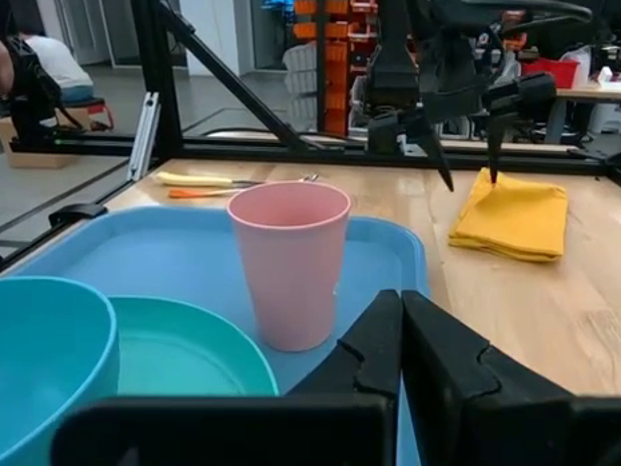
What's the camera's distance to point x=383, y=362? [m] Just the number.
0.066

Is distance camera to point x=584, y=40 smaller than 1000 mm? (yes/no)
no

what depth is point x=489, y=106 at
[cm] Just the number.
40.2

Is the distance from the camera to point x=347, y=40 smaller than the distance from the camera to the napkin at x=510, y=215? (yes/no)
no

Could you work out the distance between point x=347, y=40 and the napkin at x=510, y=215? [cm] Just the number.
191.1

